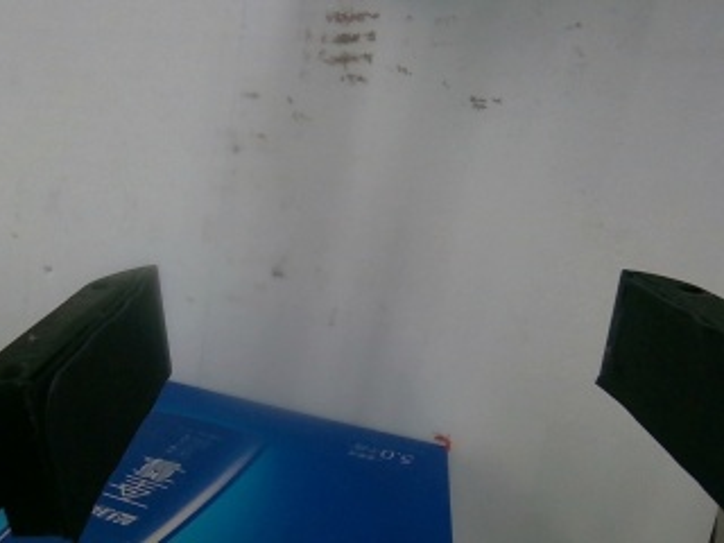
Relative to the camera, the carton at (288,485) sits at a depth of 21.2 cm.
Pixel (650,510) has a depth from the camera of 27.1 cm.
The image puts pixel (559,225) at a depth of 26.4 cm.
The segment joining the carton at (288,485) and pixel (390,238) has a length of 13.7 cm.
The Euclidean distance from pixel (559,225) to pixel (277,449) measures 18.5 cm.
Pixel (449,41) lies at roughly 26.2 cm from the camera.
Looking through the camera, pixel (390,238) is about 27.5 cm away.
